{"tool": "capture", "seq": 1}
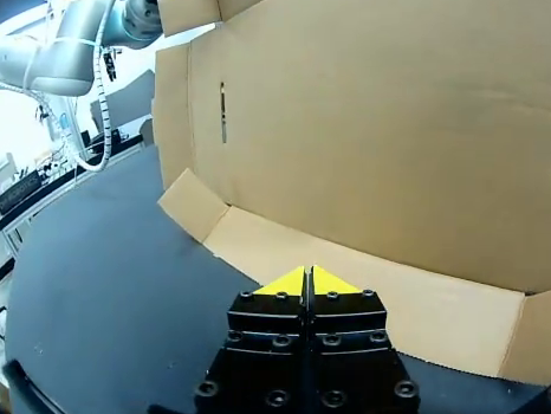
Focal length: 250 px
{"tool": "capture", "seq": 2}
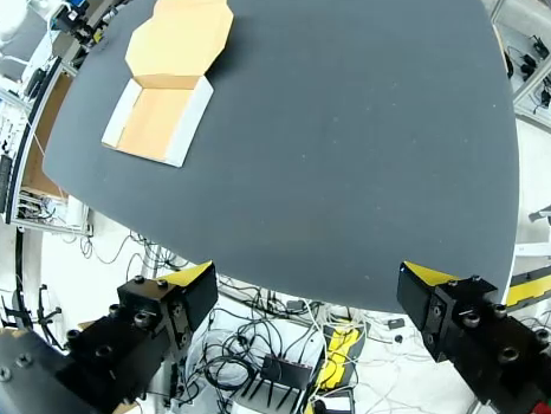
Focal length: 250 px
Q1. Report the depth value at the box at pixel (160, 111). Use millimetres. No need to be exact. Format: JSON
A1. {"result_mm": 401}

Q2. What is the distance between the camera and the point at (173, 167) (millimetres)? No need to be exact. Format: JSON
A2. {"result_mm": 370}

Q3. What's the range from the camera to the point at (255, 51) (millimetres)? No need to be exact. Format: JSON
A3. {"result_mm": 368}

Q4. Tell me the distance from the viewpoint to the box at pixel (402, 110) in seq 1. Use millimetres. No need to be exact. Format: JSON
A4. {"result_mm": 91}

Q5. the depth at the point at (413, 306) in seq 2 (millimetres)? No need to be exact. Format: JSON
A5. {"result_mm": 90}

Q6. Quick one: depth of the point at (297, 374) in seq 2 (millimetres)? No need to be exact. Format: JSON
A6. {"result_mm": 882}

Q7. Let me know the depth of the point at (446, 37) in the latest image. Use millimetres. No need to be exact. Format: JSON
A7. {"result_mm": 282}

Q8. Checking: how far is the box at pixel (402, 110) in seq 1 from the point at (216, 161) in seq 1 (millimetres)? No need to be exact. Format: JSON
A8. {"result_mm": 158}

